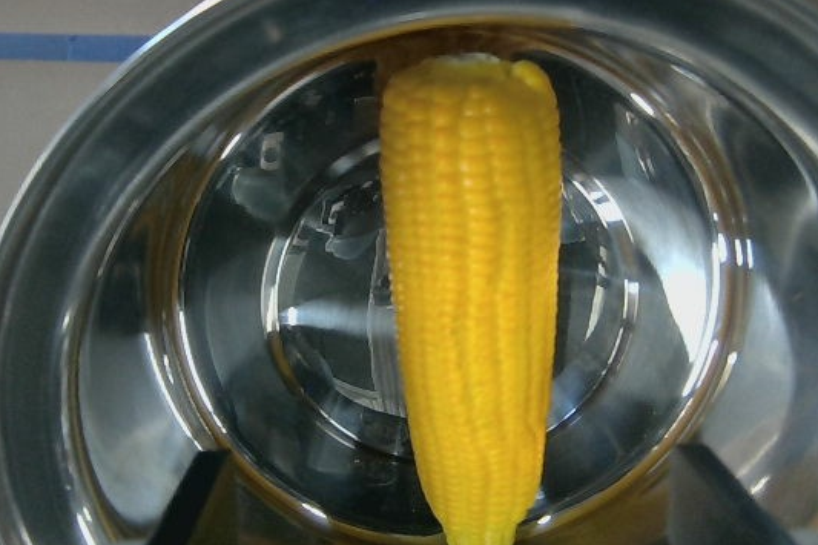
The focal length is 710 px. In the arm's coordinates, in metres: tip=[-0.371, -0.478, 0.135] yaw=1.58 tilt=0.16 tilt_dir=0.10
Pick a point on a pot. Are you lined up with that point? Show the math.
Pot: at (183, 297)
Spot straight below the gripper: (431, 368)
Error right in the image ≈ -0.081 m
Error up in the image ≈ 0.007 m
Image right, in the arm's axes = (cos(yaw), sin(yaw)) = (cos(1.58), sin(1.58)) = (-0.009, 1.000)
Image up, in the arm's axes = (-sin(yaw), cos(yaw)) = (-1.000, -0.009)
Move = error right · image right + error up · image up = -0.081 · (-0.009, 1.000) + 0.007 · (-1.000, -0.009) = (-0.006, -0.081) m
Goal = tip + move = (-0.371, -0.478) + (-0.006, -0.081) = (-0.377, -0.559) m
Length of the move = √((-0.006)² + (-0.081)²) = 0.081 m
Lined up (within 0.02 m)? 0.081 ≥ 0.02, so no
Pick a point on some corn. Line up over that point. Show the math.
Corn: at (470, 137)
Spot straight below the gripper: (431, 368)
Error right in the image ≈ 0.010 m
Error up in the image ≈ 0.067 m
Image right, in the arm's axes = (cos(yaw), sin(yaw)) = (cos(1.58), sin(1.58)) = (-0.009, 1.000)
Image up, in the arm's axes = (-sin(yaw), cos(yaw)) = (-1.000, -0.009)
Move = error right · image right + error up · image up = 0.010 · (-0.009, 1.000) + 0.067 · (-1.000, -0.009) = (-0.067, 0.009) m
Goal = tip + move = (-0.371, -0.478) + (-0.067, 0.009) = (-0.438, -0.469) m
Length of the move = √((-0.067)² + 0.009²) = 0.068 m
Lined up to begin with (within 0.02 m)? 0.068 ≥ 0.02, so no
